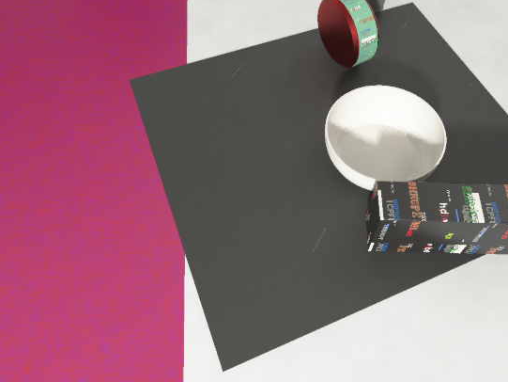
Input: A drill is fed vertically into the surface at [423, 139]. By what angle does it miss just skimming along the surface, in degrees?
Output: 37°.
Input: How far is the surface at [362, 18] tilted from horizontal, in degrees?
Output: 35°.
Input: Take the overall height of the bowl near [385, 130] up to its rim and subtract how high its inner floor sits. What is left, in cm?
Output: 4.1 cm.
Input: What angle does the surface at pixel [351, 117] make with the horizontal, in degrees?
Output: 54°.
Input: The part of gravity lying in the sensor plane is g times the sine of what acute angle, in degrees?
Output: 30°.
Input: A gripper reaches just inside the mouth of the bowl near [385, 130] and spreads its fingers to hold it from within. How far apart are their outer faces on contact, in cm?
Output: 11.6 cm.
